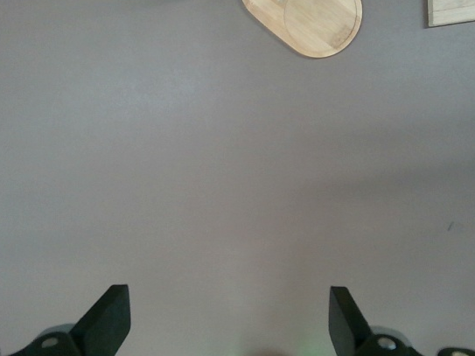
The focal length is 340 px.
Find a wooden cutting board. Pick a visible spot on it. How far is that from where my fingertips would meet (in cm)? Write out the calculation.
Where the fingertips would meet: at (229, 306), depth ~ 16.4 cm
Wooden cutting board: at (314, 12), depth ~ 55.9 cm
Forward = object depth - fingertip depth = 55.9 - 16.4 = 39.5 cm
Right of the fingertips ~ 11.7 cm
Down from the fingertips ~ -33.6 cm
Distance = sqrt(forward**2 + right**2 + down**2) = sqrt(39.5**2 + 11.7**2 + (-33.6)**2) = 53.2 cm
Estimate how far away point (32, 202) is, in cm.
66.1
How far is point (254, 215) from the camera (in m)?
0.646
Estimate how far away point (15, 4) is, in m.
0.586
